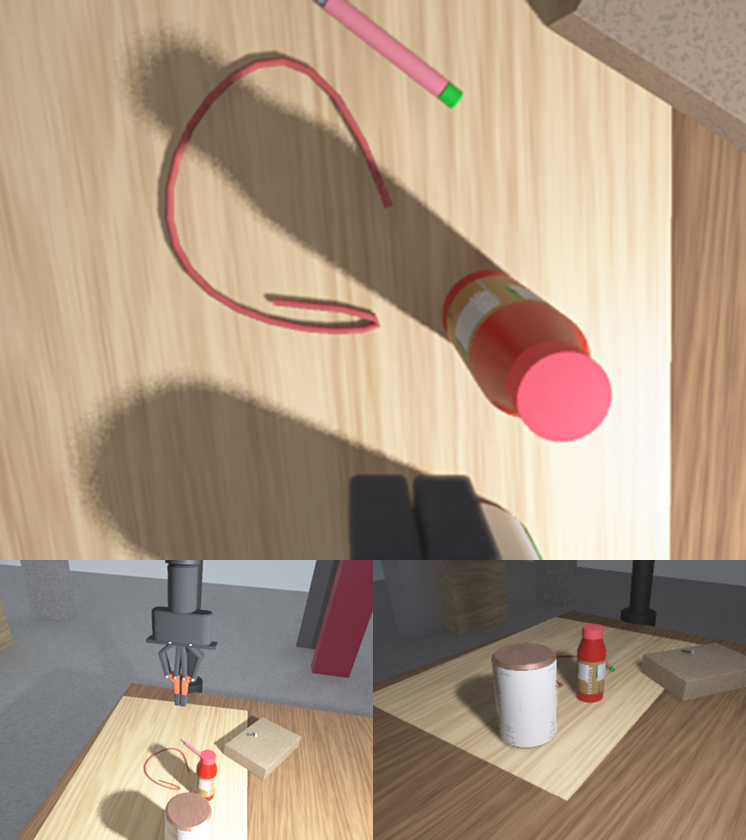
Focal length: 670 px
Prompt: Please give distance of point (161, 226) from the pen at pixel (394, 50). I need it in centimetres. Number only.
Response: 12.9

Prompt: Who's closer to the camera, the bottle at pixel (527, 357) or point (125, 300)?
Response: bottle at pixel (527, 357)

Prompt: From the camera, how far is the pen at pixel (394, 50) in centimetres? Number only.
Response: 28.7

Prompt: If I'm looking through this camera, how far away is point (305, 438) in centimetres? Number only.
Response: 32.8

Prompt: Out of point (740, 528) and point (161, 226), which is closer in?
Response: point (161, 226)

